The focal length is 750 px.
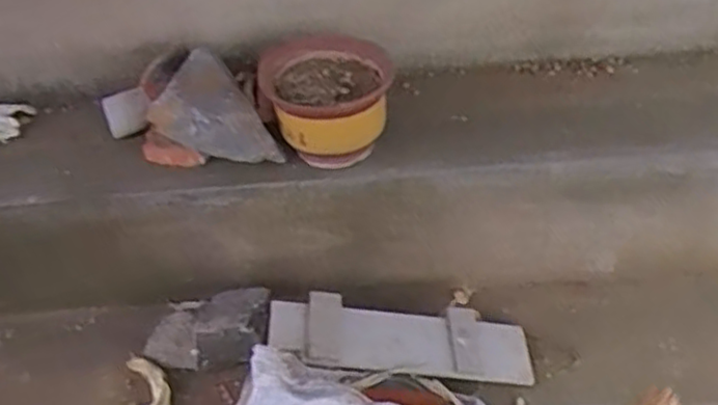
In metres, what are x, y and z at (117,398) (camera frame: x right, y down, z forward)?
(-0.394, 0.320, 1.226)

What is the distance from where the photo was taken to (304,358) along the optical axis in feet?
3.688

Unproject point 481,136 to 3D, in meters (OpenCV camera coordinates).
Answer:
(0.209, -0.112, 1.273)

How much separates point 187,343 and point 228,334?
0.235 feet

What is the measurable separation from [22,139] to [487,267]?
839mm

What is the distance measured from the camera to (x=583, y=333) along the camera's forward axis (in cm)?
132.7

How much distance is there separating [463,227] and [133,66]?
640 mm

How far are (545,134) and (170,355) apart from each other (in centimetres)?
71.6

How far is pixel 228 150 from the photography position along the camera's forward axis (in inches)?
45.44

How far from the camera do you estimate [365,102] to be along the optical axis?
1.092 m

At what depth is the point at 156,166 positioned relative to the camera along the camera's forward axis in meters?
1.191

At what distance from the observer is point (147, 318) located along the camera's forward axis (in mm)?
1317

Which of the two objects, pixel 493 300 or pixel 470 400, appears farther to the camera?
pixel 493 300

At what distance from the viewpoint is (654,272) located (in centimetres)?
128.1

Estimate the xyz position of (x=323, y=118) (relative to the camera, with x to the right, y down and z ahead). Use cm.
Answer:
(-5.2, -12.1, 108.2)

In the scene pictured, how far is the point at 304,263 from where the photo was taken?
1262mm

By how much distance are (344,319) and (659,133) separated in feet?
1.931

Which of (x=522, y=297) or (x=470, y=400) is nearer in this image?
(x=470, y=400)

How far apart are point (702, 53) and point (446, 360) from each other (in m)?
0.711

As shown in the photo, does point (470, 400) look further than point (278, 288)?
No

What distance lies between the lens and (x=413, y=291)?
1.292 meters
